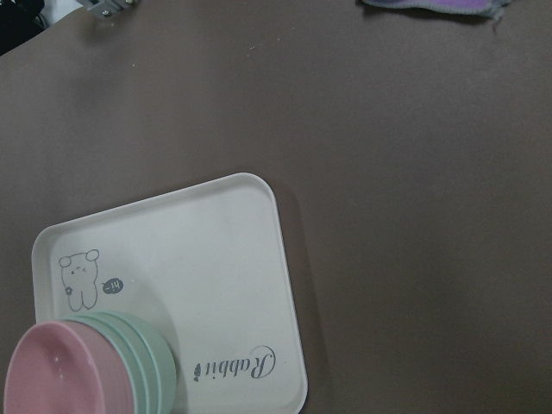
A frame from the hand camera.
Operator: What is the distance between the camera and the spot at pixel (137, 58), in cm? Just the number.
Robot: 44.2
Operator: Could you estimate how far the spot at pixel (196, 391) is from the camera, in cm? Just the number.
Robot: 37.8
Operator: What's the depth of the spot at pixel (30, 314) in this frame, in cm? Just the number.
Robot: 47.1
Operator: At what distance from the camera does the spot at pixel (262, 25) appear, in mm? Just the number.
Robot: 388
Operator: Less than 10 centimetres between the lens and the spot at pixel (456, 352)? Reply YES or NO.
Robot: NO
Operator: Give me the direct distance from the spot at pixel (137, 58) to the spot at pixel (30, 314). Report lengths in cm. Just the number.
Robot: 32.4
